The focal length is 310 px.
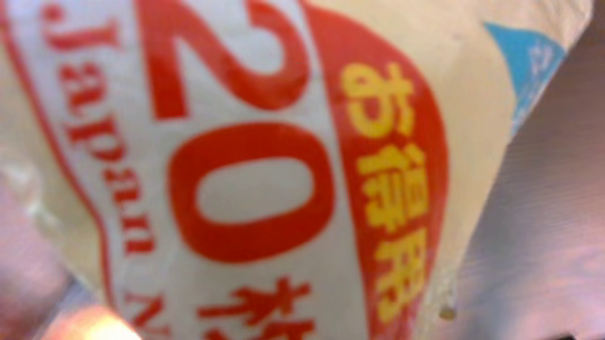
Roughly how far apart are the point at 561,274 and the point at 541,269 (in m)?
0.04

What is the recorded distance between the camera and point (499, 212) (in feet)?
0.63

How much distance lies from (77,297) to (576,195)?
29.9 cm

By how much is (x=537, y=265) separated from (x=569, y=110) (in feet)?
0.52

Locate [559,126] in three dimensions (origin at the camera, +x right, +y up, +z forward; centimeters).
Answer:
(13.7, 2.3, 16.0)

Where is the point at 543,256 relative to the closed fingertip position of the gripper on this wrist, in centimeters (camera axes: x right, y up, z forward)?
(19.6, -3.6, 14.9)

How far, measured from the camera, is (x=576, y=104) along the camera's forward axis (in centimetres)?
15.4

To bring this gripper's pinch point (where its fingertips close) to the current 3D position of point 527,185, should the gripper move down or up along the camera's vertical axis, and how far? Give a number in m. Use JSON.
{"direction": "up", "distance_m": 0.025}

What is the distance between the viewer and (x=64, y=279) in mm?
136

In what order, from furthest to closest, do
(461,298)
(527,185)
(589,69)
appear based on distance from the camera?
(461,298)
(527,185)
(589,69)

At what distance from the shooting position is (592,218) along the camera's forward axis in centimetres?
22.7

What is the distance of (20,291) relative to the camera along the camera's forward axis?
13.4 centimetres

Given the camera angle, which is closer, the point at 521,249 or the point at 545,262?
the point at 521,249

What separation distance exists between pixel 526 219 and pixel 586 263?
132 millimetres

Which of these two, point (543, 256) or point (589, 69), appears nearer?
point (589, 69)

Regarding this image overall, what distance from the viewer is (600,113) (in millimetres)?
162

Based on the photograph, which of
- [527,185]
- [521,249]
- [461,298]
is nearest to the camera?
[527,185]

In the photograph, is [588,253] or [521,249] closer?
[521,249]

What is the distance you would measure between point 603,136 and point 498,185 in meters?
0.07

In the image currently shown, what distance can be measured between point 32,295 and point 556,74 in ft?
0.85

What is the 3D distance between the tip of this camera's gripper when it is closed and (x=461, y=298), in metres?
0.22

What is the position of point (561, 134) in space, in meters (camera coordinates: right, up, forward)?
(0.142, 0.019, 0.165)

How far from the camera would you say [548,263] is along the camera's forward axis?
25.4cm

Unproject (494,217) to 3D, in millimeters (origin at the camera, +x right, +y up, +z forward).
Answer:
(126, -32, 196)

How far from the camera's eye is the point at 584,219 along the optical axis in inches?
8.87

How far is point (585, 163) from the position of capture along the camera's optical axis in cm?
18.5
